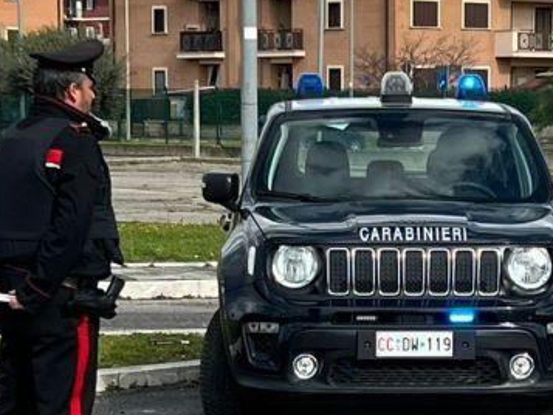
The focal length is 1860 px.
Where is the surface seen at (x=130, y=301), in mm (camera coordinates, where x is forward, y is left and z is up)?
(17312, 1335, -862)

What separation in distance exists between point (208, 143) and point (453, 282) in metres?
56.3

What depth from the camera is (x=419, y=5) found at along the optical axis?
7801cm

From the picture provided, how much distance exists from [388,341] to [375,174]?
1.47 m

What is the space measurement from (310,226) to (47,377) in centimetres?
223

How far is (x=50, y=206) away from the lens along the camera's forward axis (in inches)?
282

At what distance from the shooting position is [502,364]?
8804mm

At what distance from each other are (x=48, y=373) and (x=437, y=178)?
3366 mm

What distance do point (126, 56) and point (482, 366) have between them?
66.8 meters

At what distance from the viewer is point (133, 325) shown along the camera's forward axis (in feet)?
49.3

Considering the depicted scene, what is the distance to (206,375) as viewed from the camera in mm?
9530

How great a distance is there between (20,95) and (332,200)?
6444 centimetres

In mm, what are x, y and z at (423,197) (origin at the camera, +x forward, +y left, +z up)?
(9813, -775, 53)

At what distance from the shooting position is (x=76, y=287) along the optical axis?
23.6 feet

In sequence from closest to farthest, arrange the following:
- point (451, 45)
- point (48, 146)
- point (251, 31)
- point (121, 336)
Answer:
point (48, 146) < point (121, 336) < point (251, 31) < point (451, 45)

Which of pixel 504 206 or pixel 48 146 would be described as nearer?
pixel 48 146

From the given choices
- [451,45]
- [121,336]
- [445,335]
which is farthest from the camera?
[451,45]

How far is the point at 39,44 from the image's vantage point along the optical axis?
229 feet

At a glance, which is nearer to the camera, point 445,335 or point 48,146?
point 48,146

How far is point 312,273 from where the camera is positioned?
8898 millimetres

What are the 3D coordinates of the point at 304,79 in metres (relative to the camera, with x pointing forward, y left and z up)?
(11.38, -0.17, 0.78)

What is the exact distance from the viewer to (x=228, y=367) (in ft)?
30.2
